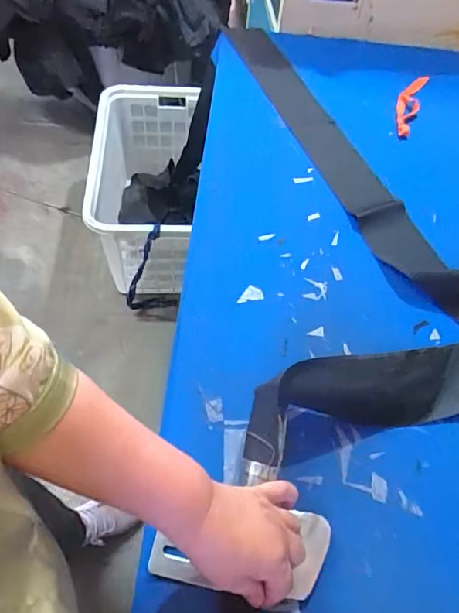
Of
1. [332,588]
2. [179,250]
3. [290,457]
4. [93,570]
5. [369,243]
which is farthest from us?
[179,250]

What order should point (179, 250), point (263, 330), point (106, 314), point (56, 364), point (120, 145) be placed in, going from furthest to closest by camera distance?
point (120, 145)
point (106, 314)
point (179, 250)
point (263, 330)
point (56, 364)

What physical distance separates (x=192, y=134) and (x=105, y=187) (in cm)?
39.9

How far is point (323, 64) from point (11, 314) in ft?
3.034

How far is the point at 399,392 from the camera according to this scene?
0.570m

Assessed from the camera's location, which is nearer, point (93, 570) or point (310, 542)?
point (310, 542)

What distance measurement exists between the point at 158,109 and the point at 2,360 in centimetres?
159.0

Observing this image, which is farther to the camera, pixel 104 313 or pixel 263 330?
pixel 104 313

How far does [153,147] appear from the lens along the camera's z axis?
1.830 meters

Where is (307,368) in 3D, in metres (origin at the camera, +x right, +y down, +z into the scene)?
(0.084, 0.067, 0.523)

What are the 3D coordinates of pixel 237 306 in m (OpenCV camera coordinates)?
(0.011, 0.001, 0.646)

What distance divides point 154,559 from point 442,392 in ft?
1.240

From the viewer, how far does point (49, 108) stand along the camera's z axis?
193.7 centimetres

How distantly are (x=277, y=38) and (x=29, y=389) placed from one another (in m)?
1.025

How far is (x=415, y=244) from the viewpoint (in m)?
0.703

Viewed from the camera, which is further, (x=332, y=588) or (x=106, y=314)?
(x=106, y=314)

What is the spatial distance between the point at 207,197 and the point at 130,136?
3.846 feet

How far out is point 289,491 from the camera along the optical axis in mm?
454

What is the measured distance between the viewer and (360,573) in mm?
474

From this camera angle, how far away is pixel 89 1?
5.088 ft

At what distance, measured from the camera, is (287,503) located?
456 mm

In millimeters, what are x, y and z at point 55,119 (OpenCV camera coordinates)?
(-711, -761, 1965)

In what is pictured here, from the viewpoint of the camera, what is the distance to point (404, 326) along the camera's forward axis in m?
0.651
